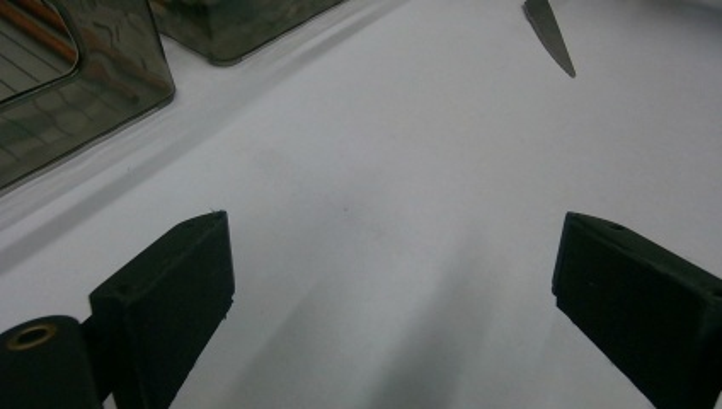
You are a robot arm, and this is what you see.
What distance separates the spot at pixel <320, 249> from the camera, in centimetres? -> 14 centimetres from the camera.
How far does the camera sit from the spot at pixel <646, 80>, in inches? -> 10 inches or so.
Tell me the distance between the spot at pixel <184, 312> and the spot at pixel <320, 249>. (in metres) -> Somewhere around 0.08 metres.
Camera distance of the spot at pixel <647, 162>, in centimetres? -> The spot at pixel <647, 162> sits about 20 centimetres away.
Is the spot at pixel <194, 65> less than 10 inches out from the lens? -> Yep
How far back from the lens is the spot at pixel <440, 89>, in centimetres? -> That's 21 centimetres.
